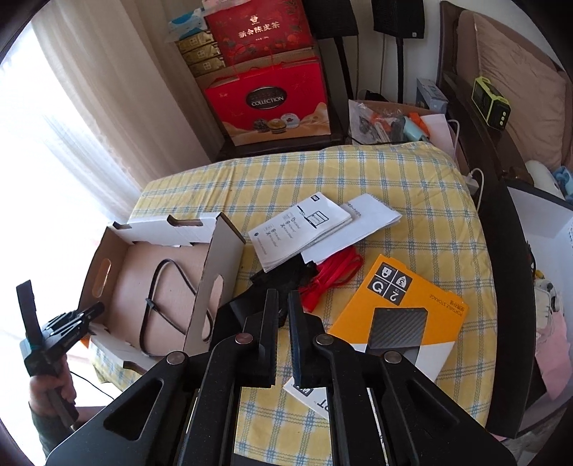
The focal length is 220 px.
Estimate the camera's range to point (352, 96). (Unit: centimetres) 70.1 centimetres.
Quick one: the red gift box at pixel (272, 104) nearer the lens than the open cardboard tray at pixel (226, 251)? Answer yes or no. No.
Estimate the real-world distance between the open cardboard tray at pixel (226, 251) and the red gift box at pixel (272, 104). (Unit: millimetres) 501 millimetres.
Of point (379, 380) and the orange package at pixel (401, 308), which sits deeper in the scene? The orange package at pixel (401, 308).
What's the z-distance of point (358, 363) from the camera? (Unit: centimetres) 6.3 centimetres.
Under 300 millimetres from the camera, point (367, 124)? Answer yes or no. No.
